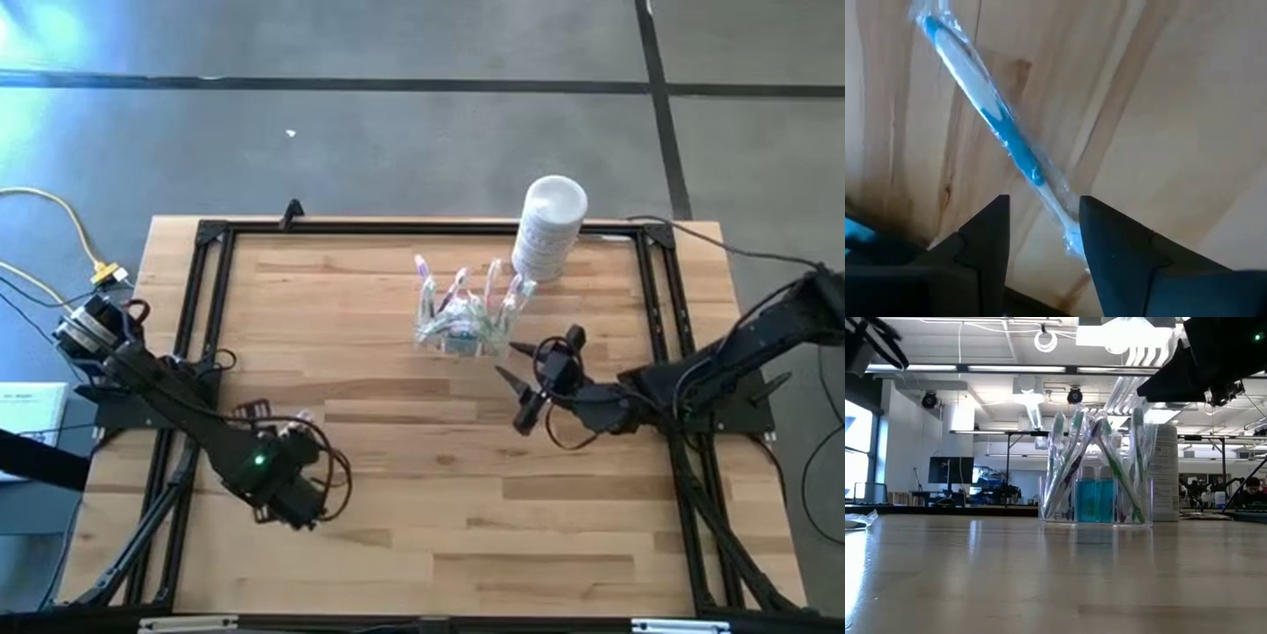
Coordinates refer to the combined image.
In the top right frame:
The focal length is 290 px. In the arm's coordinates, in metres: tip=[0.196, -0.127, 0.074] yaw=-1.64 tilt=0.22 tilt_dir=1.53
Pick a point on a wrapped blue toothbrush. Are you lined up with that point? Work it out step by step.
Wrapped blue toothbrush: at (995, 123)
Going straight down, the gripper lands at: (1058, 152)
Offset right in the picture ≈ -0.038 m
Offset up in the picture ≈ 0.016 m
Picture right, in the arm's axes = (cos(yaw), sin(yaw)) = (cos(-1.64), sin(-1.64)) = (-0.069, -0.998)
Picture up, in the arm's axes = (-sin(yaw), cos(yaw)) = (0.998, -0.069)
Move = offset right · picture right + offset up · picture up = -0.038 · (-0.069, -0.998) + 0.016 · (0.998, -0.069) = (0.019, 0.037) m
Goal = tip + move = (0.196, -0.127) + (0.019, 0.037) = (0.215, -0.090) m
Distance to move = √(0.019² + 0.037²) = 0.042 m
Lined up (within 0.02 m)? 0.042 ≥ 0.02, so no
